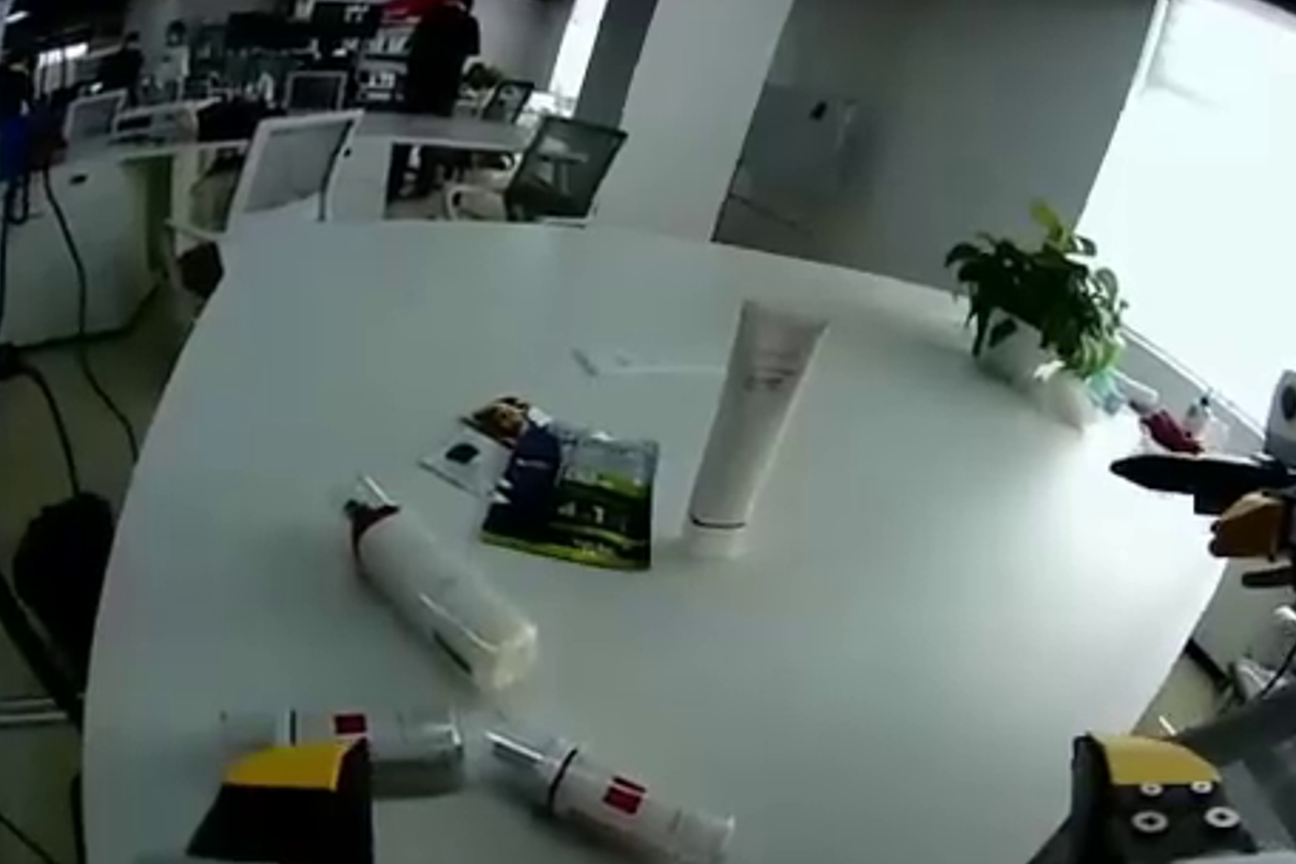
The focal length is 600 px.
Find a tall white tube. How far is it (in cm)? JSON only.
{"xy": [777, 345], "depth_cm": 34.1}
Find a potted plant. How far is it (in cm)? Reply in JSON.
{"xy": [1041, 302], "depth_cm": 99.3}
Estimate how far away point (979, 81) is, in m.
2.314
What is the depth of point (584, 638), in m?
0.335
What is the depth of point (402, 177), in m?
2.972
